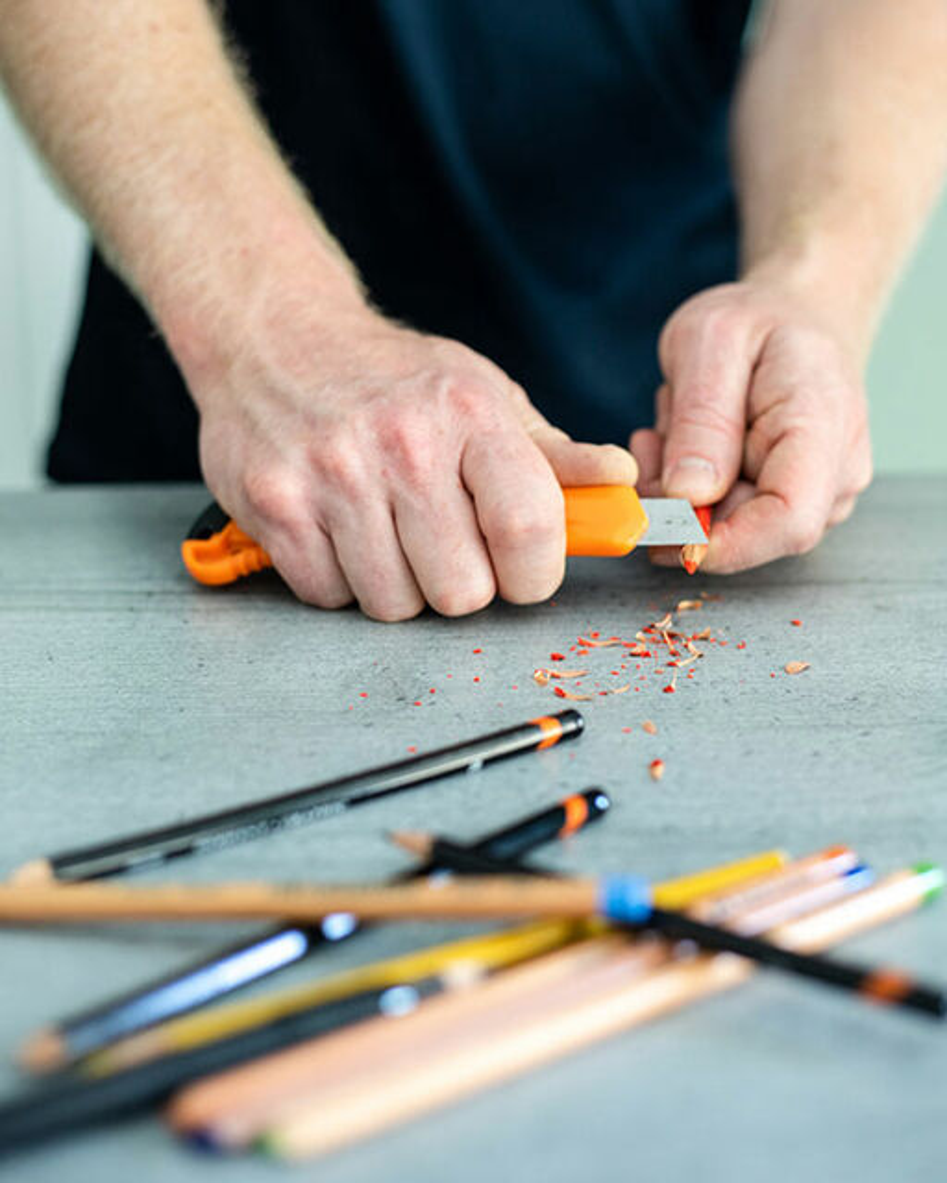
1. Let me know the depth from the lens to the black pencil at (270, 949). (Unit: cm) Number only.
43.3
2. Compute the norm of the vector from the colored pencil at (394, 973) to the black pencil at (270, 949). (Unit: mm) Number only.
32
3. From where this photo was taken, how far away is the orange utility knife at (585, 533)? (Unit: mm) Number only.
667
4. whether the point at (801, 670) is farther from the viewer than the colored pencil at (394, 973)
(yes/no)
Yes.
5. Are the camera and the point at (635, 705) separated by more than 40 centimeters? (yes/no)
Yes.
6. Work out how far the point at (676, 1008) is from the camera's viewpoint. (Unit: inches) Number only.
16.8
